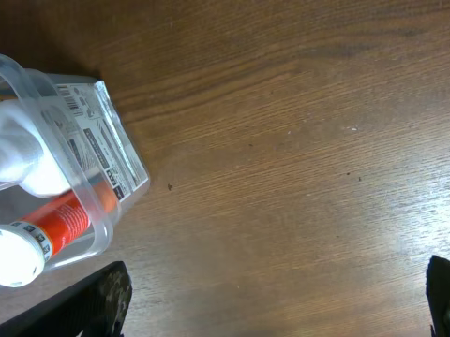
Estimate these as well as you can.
To center the white bottle @ 11,158 on the gripper's axis, what sideways and vertical motion is required?
1: right 13.9 cm, up 0.7 cm
2: left 13.9 cm, up 0.7 cm
2

Is the container @ 66,99 higher or lower than the gripper's aim point in the wrist camera, and by what distance?
1: down 2.9 cm
2: up 2.9 cm
2

I need to center on the container @ 66,99. Shift left or right?
1: left
2: right
1

What is the projected distance from the fingertips to the container @ 66,99 along the approach direction?
1: 13.0 cm
2: 25.6 cm
1

fingertips to the white bottle @ 11,158, forward component along the gripper's pointing direction only?
1: 3.9 cm
2: 7.8 cm
3: 1.9 cm
4: 15.8 cm
2

